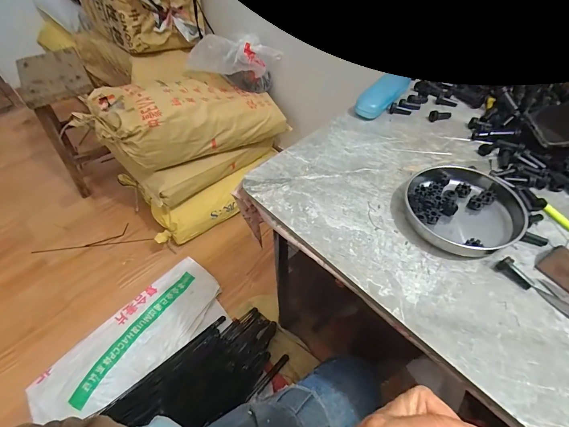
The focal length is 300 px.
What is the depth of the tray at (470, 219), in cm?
39.6
